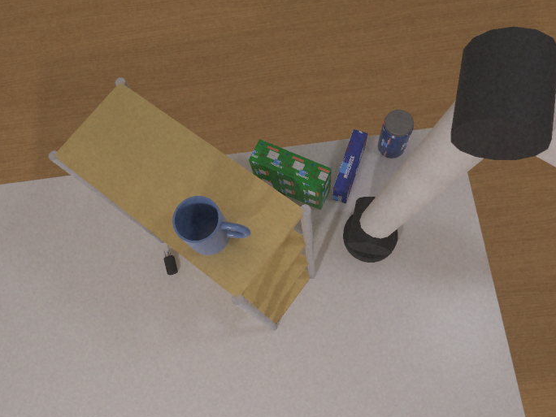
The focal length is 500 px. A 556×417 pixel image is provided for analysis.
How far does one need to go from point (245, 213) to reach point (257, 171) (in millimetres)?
548

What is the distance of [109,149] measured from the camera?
798 mm

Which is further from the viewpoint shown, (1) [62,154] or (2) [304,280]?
(2) [304,280]

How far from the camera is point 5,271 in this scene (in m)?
1.373

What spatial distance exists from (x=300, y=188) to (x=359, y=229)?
18.6 cm

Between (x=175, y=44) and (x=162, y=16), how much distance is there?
179 mm

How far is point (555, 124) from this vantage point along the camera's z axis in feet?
1.896

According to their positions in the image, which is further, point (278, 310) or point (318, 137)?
point (318, 137)

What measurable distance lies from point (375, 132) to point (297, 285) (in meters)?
1.120

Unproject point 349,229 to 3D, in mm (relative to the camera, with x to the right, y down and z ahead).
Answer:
(182, 54, 1293)

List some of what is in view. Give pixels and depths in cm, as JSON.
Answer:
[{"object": "box", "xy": [291, 173], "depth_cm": 121.3}, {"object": "charger", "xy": [170, 263], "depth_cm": 131.4}, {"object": "mug", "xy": [202, 223], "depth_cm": 74.5}, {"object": "jar", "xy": [395, 133], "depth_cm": 123.7}]

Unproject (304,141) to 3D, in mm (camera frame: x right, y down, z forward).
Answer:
(117, -297, 2213)

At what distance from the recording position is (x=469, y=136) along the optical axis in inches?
22.67

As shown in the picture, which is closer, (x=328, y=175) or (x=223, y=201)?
(x=223, y=201)

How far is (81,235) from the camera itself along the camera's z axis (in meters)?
1.386

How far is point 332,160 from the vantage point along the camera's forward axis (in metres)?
1.389

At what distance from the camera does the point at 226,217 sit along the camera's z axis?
2.458 ft

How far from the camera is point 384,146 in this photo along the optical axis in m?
1.322
